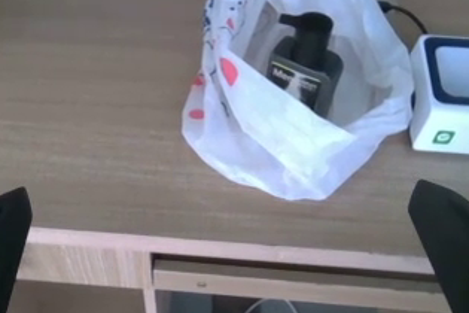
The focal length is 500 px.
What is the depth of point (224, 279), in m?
0.532
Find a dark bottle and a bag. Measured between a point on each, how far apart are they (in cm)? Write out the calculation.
Dark bottle: pixel (307, 66), depth ~ 42.2 cm
Bag: pixel (273, 146), depth ~ 42.4 cm
Offset across the image ~ 7.4 cm
Depth offset = 42.4 - 42.2 = 0.2 cm
Total distance = sqrt(offset across the image**2 + depth offset**2) = sqrt(7.4**2 + 0.2**2) = 7.4 cm
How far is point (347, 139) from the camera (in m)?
0.395
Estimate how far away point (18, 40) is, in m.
0.585
